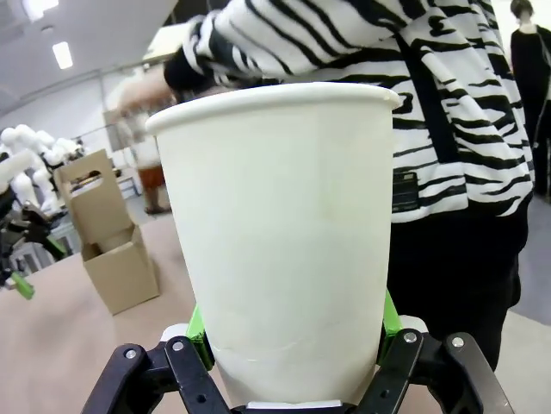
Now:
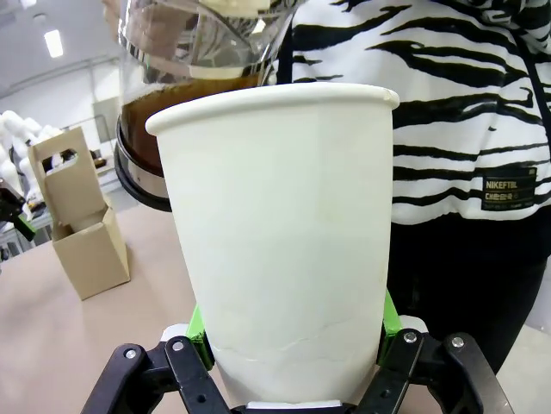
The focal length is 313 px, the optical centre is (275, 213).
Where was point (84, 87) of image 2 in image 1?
[94, 97]
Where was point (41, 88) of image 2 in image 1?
[52, 99]
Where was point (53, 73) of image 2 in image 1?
[63, 84]
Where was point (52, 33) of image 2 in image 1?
[60, 45]
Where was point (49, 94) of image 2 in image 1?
[60, 105]
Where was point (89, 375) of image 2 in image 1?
hidden
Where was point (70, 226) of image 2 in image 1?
[97, 244]
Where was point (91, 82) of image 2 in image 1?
[101, 91]
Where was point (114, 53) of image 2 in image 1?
[123, 62]
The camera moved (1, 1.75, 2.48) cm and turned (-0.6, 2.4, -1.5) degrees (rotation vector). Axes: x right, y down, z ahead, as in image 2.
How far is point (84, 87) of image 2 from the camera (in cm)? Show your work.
In image 1: (94, 97)
Lens distortion: too large to triangulate
Depth ≈ 493.5 cm
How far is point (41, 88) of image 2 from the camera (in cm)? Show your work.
In image 1: (52, 99)
Lens distortion: too large to triangulate
Depth ≈ 441.6 cm
